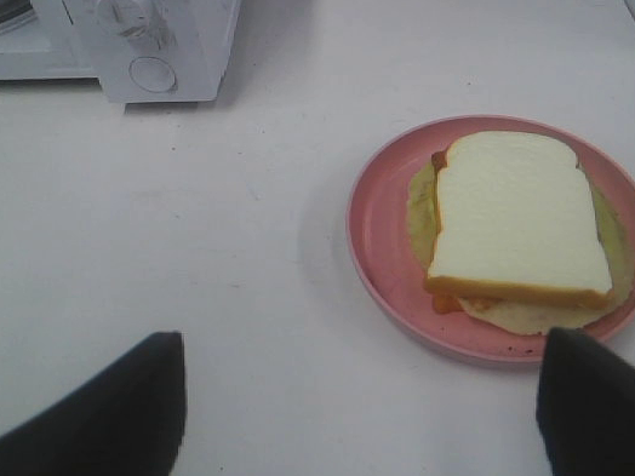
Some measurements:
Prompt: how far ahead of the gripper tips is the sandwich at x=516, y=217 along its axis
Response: 25.6 centimetres

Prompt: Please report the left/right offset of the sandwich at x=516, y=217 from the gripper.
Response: 10.3 centimetres to the right

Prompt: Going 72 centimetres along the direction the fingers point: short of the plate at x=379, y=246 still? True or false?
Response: false

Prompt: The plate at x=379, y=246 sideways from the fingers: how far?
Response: 1.8 centimetres to the right

